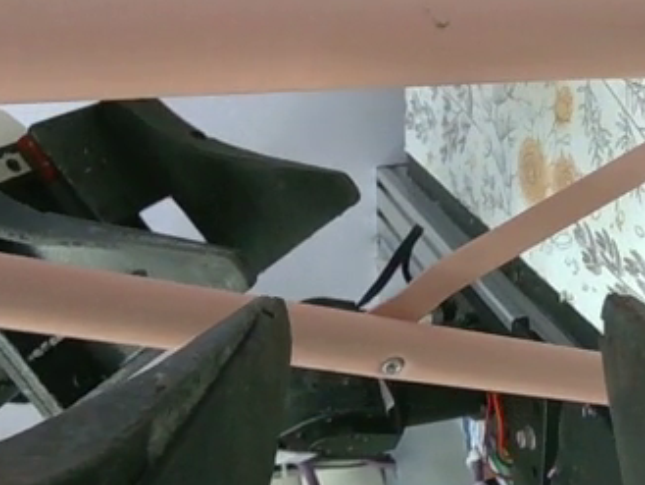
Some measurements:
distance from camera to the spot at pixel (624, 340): 123 mm
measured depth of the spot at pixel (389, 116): 806 mm
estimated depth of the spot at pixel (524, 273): 491 mm
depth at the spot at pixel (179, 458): 92 mm
